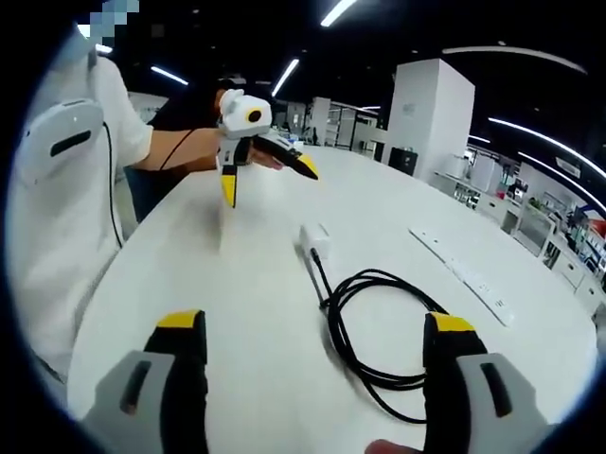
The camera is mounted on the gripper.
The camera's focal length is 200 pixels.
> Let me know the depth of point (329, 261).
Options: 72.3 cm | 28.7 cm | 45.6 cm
28.7 cm
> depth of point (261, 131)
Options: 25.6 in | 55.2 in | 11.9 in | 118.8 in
11.9 in
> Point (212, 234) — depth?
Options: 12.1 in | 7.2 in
12.1 in
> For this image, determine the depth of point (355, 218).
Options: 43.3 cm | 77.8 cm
43.3 cm
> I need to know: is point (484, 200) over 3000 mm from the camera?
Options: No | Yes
No
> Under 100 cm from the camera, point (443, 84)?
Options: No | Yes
No
